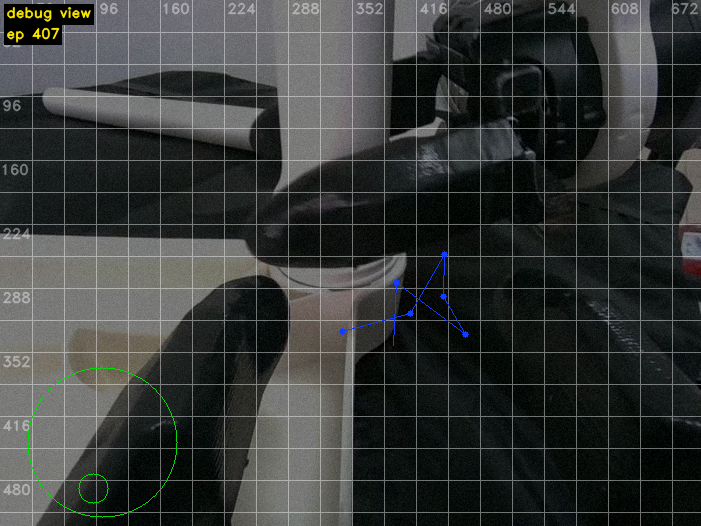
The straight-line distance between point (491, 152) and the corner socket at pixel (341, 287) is three inches.
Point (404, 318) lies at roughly seven inches from the camera.
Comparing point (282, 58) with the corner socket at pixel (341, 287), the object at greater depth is the corner socket at pixel (341, 287).
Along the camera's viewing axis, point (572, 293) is three inches out.
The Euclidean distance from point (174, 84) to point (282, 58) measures sixteen inches.
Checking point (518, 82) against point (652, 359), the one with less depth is point (652, 359).
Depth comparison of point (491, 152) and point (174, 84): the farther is point (174, 84).
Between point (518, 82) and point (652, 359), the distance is three inches.
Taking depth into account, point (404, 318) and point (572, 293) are four inches apart.
